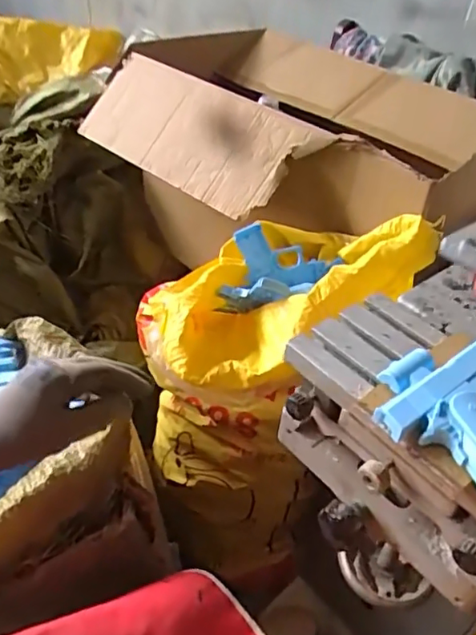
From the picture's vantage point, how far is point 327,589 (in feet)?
3.22

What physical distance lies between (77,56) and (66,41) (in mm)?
59

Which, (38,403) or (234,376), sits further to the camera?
(234,376)

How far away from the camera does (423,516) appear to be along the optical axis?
394 millimetres

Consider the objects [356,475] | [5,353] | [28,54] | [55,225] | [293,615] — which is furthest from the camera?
[28,54]

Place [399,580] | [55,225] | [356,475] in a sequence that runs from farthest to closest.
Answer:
1. [55,225]
2. [399,580]
3. [356,475]

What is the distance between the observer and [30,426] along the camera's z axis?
0.43m

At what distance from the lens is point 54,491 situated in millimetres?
609

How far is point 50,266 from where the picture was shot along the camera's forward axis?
3.935ft

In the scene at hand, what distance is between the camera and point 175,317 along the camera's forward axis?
70.9 cm

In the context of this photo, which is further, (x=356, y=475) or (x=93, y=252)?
(x=93, y=252)

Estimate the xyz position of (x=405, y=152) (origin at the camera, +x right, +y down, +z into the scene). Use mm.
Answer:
(296, -290, 958)

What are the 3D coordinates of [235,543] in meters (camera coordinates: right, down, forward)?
(-0.004, 0.407, 0.989)

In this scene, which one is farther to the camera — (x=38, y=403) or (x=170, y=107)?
(x=170, y=107)

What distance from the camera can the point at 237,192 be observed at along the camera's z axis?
0.88 m

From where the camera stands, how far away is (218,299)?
78.7cm

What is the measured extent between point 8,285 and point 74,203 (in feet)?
0.75

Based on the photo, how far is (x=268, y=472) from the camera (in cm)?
88.0

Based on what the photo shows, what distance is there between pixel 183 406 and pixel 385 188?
45.6 cm

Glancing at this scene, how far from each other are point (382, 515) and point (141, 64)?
0.95 metres

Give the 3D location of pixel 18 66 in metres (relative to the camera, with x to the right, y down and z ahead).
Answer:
(-0.630, -0.721, 1.640)

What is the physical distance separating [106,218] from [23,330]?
0.56 metres

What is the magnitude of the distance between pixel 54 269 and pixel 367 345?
91.1 centimetres
